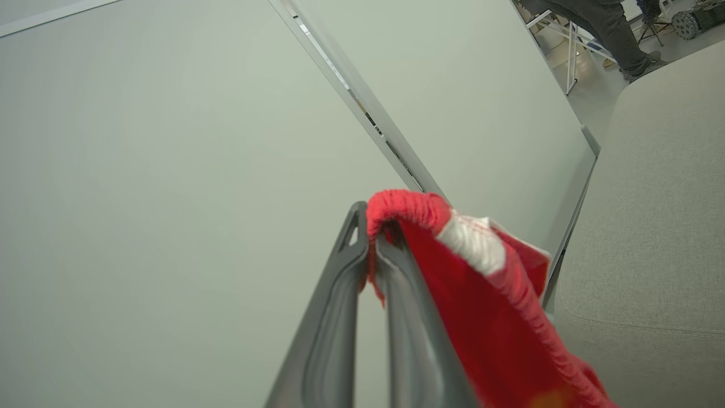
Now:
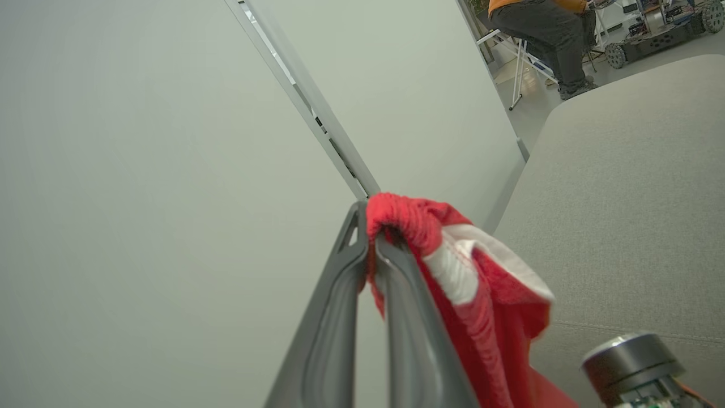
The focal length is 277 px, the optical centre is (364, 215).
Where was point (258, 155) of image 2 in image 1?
[319, 163]
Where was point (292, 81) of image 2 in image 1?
[346, 87]
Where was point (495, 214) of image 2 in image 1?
[569, 210]
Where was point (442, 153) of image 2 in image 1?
[502, 147]
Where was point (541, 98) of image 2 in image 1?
[597, 81]
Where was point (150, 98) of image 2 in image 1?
[219, 115]
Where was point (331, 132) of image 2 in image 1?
[387, 134]
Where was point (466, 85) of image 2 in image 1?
[521, 74]
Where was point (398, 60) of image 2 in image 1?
[449, 55]
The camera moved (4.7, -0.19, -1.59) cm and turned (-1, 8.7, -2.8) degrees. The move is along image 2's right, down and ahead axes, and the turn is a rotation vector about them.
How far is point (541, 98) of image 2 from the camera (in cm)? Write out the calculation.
Match in image 1: (597, 81)
Lens distortion: too large to triangulate
Depth by eye: about 221.2 cm
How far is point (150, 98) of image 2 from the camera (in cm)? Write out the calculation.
Match in image 1: (219, 115)
Lens distortion: too large to triangulate
Depth by eye: about 46.3 cm
